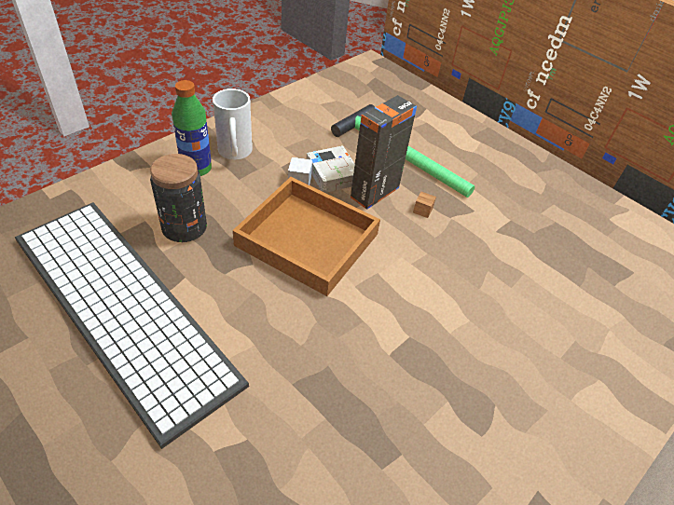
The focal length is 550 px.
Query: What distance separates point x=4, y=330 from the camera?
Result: 29.4 in.
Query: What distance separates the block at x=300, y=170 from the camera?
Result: 38.0 in.
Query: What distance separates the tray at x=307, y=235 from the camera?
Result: 35.7 in.
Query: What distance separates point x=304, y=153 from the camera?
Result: 41.5 in.
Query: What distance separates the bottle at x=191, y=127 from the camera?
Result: 35.7 in.
